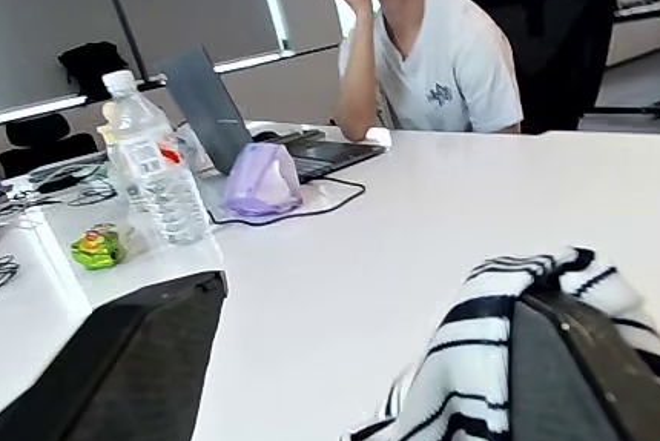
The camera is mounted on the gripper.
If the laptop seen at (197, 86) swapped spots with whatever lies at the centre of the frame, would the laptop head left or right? right
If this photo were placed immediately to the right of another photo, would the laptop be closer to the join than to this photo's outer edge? yes
